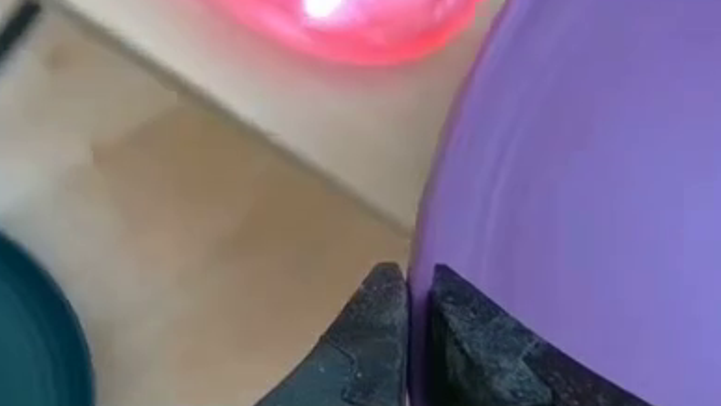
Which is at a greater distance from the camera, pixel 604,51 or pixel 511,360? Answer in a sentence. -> That's pixel 604,51.
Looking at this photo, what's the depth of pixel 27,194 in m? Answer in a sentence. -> It's roughly 0.300 m from the lens.
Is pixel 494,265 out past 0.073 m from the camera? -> Yes.
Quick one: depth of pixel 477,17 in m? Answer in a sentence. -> It's about 0.268 m away.
